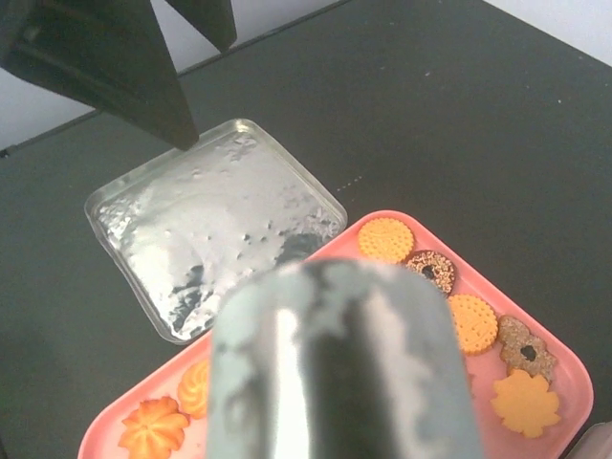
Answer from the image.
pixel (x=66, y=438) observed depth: 11.5 inches
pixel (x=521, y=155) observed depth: 16.2 inches
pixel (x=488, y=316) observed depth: 12.1 inches
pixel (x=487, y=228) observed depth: 14.4 inches
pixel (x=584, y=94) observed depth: 18.1 inches
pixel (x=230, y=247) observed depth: 14.5 inches
